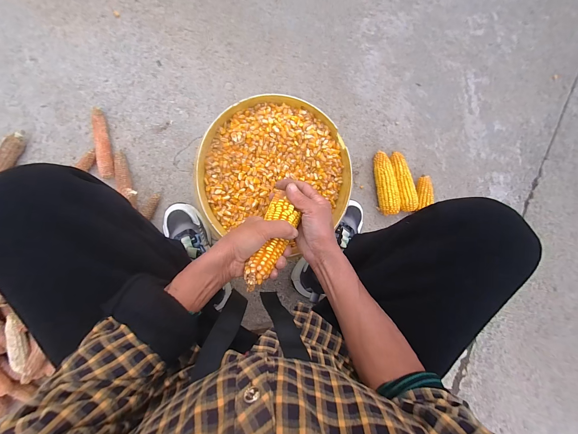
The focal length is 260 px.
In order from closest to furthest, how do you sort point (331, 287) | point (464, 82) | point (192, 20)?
point (331, 287) < point (192, 20) < point (464, 82)

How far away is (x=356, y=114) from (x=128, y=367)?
711 millimetres

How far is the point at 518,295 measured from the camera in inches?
30.43

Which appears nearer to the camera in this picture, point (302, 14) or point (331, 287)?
point (331, 287)

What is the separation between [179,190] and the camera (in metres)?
0.640

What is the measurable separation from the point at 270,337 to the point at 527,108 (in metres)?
1.026

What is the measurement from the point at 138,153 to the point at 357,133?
0.566 m

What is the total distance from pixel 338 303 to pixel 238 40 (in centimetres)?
70.1

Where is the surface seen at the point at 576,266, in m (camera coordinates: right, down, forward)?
(0.894, 0.153, 0.807)

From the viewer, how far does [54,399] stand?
220 millimetres

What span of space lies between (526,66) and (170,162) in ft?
3.287

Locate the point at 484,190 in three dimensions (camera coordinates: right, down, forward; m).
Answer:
(0.581, -0.079, 0.770)

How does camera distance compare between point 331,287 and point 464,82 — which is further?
point 464,82

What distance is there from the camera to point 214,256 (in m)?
0.312

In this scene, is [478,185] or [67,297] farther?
[478,185]

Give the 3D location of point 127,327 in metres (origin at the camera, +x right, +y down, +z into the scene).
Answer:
(-0.162, 0.110, 0.260)

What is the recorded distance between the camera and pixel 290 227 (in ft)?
1.123

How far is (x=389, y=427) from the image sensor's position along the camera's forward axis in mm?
175

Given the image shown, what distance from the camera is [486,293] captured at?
294mm

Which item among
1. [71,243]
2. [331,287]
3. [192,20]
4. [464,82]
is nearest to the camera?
[71,243]

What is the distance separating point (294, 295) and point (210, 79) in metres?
0.592

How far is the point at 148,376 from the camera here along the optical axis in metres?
0.261

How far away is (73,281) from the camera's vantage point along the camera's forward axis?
28.0cm
